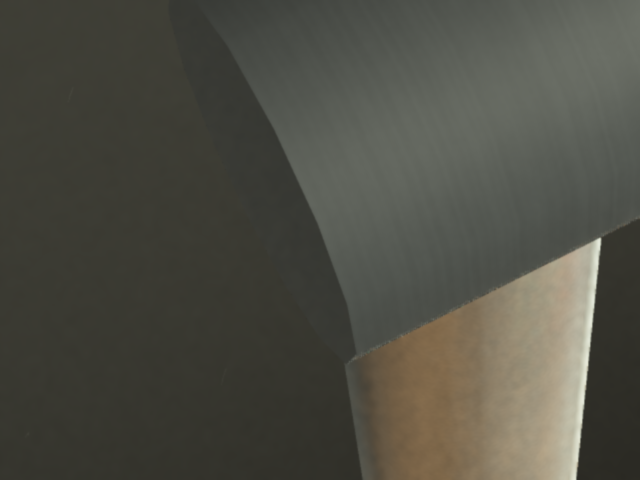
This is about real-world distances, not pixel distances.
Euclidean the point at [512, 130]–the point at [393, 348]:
3 inches
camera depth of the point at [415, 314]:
11 inches
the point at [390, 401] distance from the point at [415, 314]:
3 inches
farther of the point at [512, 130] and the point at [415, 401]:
the point at [415, 401]
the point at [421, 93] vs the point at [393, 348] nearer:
the point at [421, 93]
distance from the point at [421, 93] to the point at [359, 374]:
4 inches
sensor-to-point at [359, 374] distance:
14 inches
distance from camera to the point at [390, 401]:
13 inches
